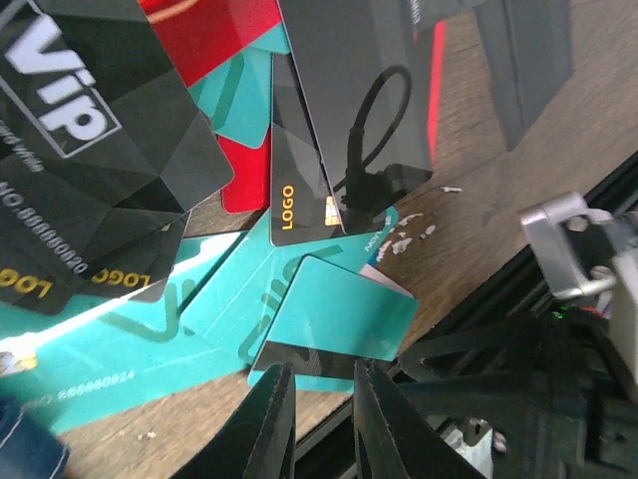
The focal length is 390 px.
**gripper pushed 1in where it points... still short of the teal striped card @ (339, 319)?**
yes

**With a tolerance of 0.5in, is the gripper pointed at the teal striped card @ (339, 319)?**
no

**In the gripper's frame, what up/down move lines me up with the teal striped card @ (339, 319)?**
1.2in down

